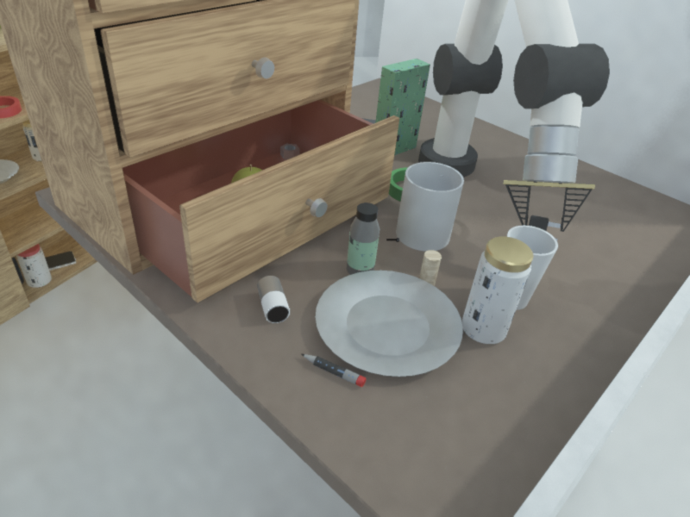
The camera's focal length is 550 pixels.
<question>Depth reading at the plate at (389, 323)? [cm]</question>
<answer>74.4</answer>
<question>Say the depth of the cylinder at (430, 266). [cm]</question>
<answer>78.7</answer>
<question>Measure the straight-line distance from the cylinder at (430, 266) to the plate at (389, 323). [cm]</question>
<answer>10.8</answer>
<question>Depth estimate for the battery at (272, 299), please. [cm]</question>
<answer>72.2</answer>
